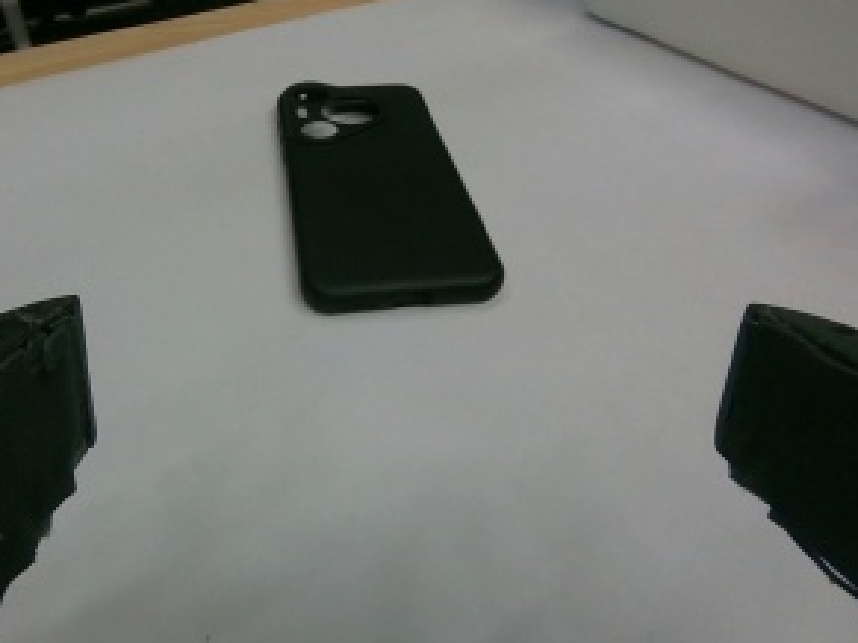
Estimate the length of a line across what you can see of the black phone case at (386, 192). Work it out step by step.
True size ≈ 7.5 cm
Edges: (291, 205), (461, 183)
Size in pixels = √((461 - 291)² + (205 - 183)²) = 171 px
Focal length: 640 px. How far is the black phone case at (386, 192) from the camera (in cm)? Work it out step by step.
Distance from the camera = focal length · true size / size in pixels = 640 · 7.5 / 171 = 28.1 cm
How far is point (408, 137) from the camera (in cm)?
30.9
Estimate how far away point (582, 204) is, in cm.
29.1
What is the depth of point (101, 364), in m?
0.22
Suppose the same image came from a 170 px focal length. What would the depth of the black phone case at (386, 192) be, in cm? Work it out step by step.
Distance from the camera = focal length · true size / size in pixels = 170 · 7.5 / 171 = 7.5 cm
